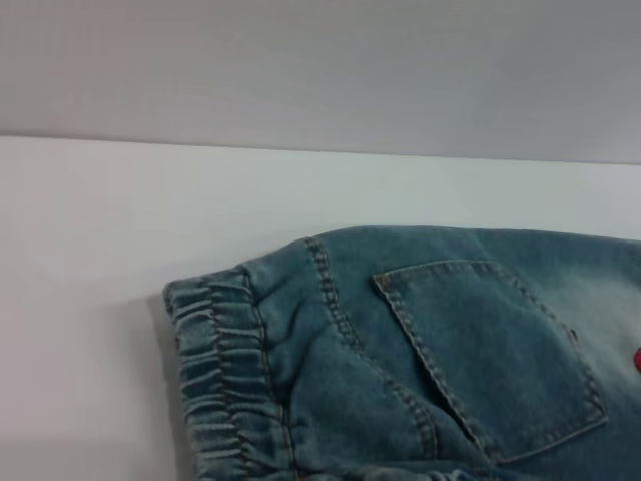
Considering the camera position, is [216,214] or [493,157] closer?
[216,214]

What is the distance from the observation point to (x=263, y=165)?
15.71 inches

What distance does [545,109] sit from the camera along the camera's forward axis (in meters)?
0.48

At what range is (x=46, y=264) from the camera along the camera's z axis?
28.8 centimetres

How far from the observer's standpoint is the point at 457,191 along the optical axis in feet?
1.59

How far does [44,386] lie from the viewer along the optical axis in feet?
0.84

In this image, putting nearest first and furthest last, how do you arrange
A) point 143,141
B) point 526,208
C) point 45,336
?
point 45,336, point 143,141, point 526,208

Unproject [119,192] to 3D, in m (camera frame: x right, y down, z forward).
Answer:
(-0.106, -0.028, 0.334)

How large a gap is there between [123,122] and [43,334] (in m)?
0.14

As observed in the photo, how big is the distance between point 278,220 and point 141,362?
0.423 feet

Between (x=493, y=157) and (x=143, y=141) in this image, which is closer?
(x=143, y=141)

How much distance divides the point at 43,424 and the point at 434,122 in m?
0.33

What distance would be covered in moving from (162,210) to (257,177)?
74mm

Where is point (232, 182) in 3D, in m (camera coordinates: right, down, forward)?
(-0.050, -0.038, 0.377)

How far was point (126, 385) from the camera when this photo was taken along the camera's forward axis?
27.1 centimetres

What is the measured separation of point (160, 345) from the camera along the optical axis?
0.950ft

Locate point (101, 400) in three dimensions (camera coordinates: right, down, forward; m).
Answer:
(-0.090, 0.067, 0.263)

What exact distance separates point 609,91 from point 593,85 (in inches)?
0.87

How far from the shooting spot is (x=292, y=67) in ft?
1.18

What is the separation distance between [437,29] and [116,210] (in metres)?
0.21

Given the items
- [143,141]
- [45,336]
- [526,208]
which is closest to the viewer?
[45,336]

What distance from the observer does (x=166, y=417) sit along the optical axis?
269mm

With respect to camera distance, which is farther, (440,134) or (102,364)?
(440,134)
